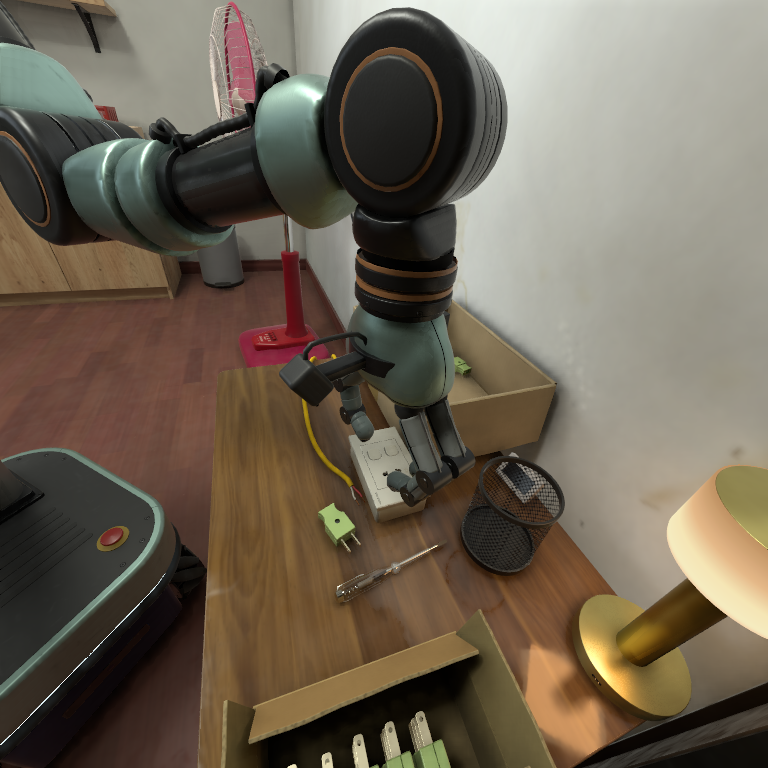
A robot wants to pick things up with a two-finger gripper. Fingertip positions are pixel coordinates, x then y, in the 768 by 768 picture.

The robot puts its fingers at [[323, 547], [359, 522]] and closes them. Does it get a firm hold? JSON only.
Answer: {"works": true}

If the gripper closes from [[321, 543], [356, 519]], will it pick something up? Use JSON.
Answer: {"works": true}

